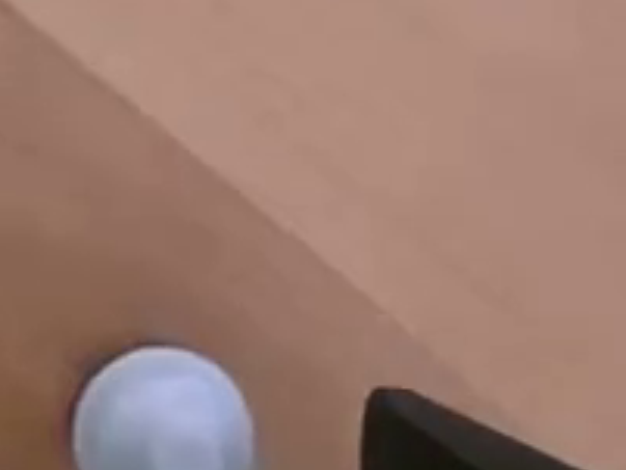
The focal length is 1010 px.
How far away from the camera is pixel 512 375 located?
0.144m

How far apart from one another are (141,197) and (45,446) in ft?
0.116

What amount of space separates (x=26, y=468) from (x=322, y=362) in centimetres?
4.1

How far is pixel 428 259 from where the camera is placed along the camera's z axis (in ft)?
0.468

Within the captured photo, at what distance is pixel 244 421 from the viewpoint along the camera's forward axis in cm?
12.6

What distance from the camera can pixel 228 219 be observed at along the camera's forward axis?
13.6 centimetres

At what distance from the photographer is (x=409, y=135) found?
144 millimetres

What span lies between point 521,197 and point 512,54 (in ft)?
0.064

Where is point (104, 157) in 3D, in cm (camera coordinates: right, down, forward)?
(-2.7, -1.0, 13.3)

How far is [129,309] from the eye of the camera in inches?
5.20

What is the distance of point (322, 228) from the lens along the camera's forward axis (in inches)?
5.49

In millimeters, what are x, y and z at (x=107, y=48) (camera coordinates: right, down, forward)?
(-27, -25, 134)

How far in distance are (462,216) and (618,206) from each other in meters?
0.021

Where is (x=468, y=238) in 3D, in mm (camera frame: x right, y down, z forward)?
(19, 1, 144)

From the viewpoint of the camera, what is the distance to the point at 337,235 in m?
0.140

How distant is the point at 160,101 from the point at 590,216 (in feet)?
0.194

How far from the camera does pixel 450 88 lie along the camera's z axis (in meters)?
0.146
